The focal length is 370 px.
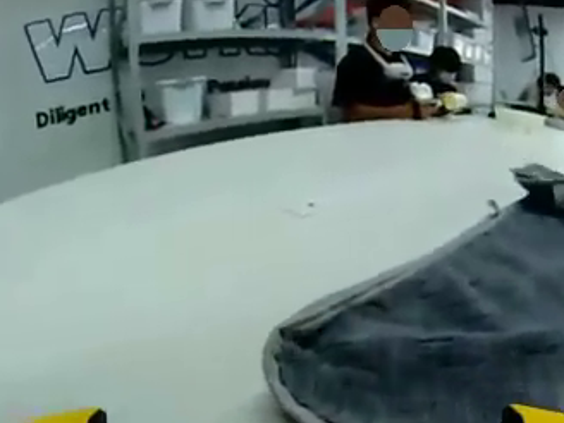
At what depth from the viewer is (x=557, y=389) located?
0.14 m

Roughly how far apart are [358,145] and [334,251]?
0.58m

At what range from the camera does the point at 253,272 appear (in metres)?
0.32

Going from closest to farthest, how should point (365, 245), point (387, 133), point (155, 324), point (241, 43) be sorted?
point (155, 324) → point (365, 245) → point (387, 133) → point (241, 43)

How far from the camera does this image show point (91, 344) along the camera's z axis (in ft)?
0.76

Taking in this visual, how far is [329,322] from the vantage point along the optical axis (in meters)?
0.21

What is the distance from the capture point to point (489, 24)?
433.9cm

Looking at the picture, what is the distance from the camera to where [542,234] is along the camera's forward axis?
31.8 centimetres

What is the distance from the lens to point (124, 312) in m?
0.27

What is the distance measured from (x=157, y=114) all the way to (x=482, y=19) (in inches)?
183.53

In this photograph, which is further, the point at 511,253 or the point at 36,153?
the point at 36,153

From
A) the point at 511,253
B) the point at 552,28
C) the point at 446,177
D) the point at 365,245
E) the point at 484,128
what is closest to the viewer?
the point at 511,253

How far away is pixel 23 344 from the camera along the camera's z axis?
0.23 meters

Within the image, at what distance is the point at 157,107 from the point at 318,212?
2.10 metres

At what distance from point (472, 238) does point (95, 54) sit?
257.6cm

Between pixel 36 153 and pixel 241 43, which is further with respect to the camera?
pixel 241 43

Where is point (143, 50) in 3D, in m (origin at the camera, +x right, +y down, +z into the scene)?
(-0.991, -1.168, 2.304)

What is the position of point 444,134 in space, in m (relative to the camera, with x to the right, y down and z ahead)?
(0.497, -0.248, 1.036)

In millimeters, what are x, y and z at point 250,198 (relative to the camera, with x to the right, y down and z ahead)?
(-45, -19, 517)

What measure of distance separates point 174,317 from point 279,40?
2972 mm

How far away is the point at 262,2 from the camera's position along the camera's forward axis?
2.76m

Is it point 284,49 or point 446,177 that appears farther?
point 284,49

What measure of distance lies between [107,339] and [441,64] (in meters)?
2.36
